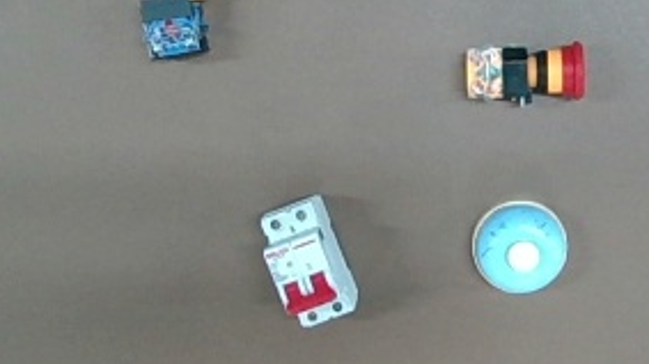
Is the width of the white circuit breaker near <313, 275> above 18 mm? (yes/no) yes
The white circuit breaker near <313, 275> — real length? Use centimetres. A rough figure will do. 8 cm
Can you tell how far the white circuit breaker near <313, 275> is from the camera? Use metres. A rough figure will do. 0.55 m
